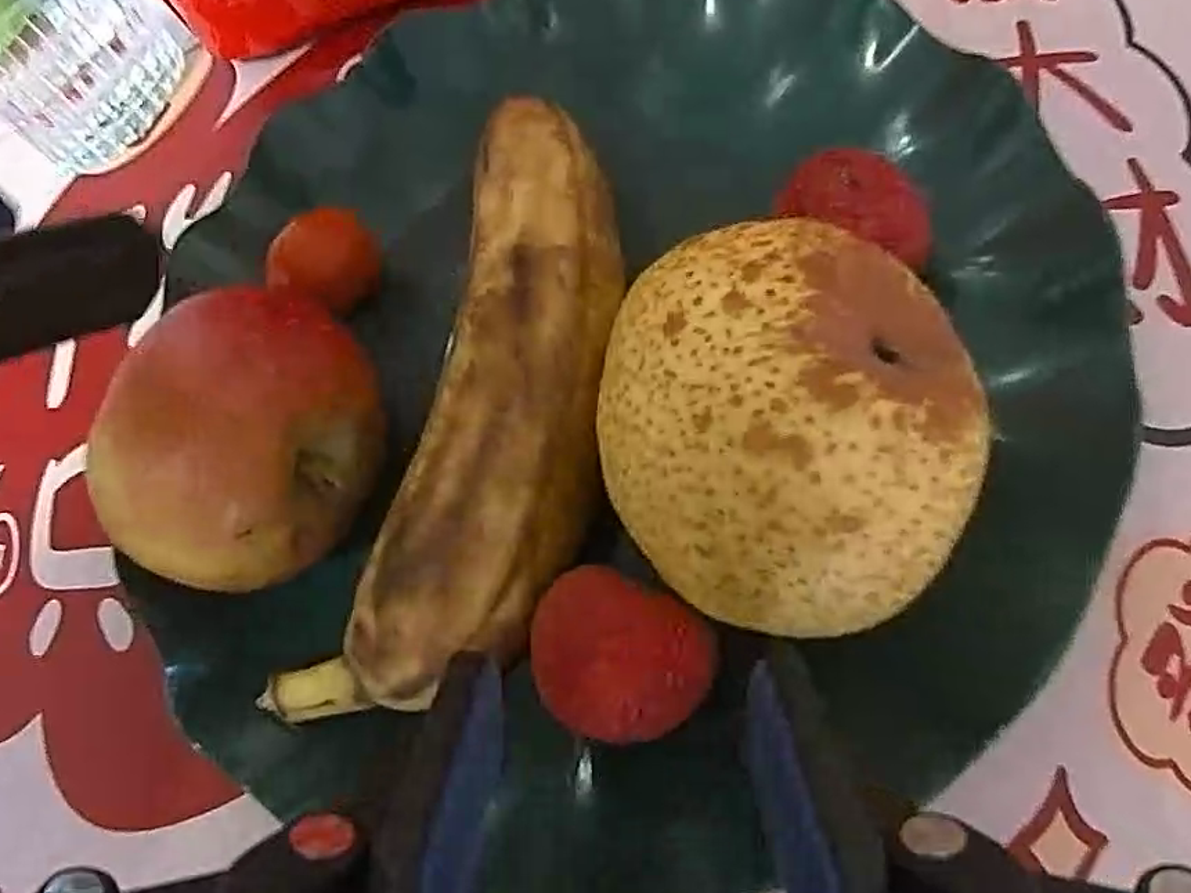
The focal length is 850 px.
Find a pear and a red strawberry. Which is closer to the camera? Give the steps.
Pear: at (787, 431), depth ≈ 11.5 cm
Red strawberry: at (621, 653), depth ≈ 13.9 cm
Depths: 11.5 < 13.9
Closer: pear
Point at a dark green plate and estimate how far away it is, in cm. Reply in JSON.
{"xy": [1050, 169], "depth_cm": 16.2}
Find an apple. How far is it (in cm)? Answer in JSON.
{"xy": [234, 445], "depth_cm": 14.6}
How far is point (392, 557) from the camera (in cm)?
15.3
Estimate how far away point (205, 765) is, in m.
0.186
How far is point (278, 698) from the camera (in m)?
0.164
